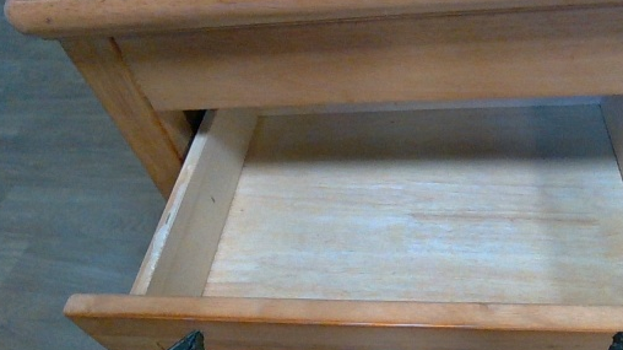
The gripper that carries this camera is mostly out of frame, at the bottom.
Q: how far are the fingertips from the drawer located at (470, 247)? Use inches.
It measures 11.4 in.
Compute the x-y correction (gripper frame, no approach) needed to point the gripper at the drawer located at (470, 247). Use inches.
Move 3.1 in right and 5.1 in down.
